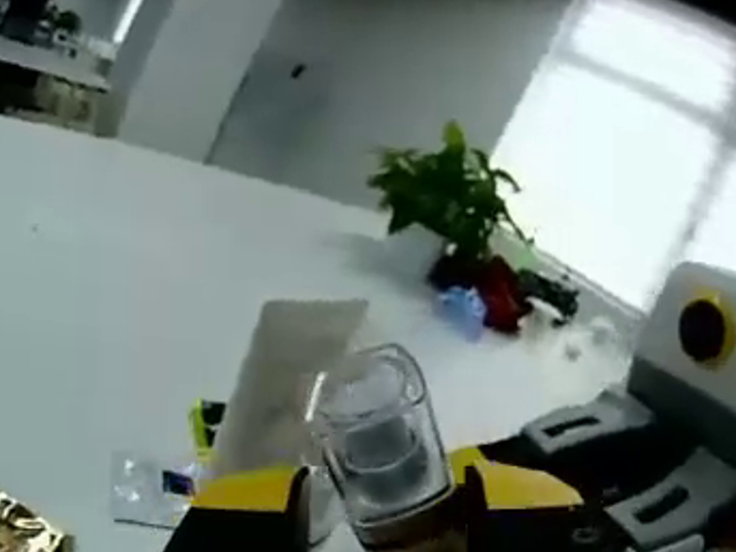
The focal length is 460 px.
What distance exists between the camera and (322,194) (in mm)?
2843

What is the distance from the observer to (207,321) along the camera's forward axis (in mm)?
477

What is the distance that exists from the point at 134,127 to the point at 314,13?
1540 mm

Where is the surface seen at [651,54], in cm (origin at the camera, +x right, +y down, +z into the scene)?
(148.8, -116.2, 184.6)

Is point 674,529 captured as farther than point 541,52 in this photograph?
No

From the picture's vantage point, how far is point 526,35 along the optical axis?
2187mm

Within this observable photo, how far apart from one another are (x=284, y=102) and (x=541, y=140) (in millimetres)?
1775

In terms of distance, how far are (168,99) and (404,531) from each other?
2.811 meters

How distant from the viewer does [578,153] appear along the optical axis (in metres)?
2.079

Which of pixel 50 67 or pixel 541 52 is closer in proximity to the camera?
pixel 50 67

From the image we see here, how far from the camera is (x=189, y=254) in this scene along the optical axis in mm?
610

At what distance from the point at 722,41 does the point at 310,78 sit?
2607 mm

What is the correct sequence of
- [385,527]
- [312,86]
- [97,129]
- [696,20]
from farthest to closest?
[312,86] > [97,129] > [696,20] > [385,527]

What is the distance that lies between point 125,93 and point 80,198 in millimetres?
2119

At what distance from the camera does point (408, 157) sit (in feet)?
3.532

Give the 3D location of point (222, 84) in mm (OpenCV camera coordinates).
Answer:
(-921, -1201, 2584)

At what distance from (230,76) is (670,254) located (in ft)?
8.882

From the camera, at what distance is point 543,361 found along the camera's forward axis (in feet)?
3.155

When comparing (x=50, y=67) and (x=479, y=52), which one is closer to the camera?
(x=50, y=67)

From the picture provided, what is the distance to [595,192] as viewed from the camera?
6.691ft

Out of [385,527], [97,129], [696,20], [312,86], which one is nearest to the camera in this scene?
[385,527]

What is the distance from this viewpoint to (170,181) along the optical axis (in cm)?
88.0

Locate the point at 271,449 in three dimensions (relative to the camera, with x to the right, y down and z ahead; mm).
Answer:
(-40, 71, 174)
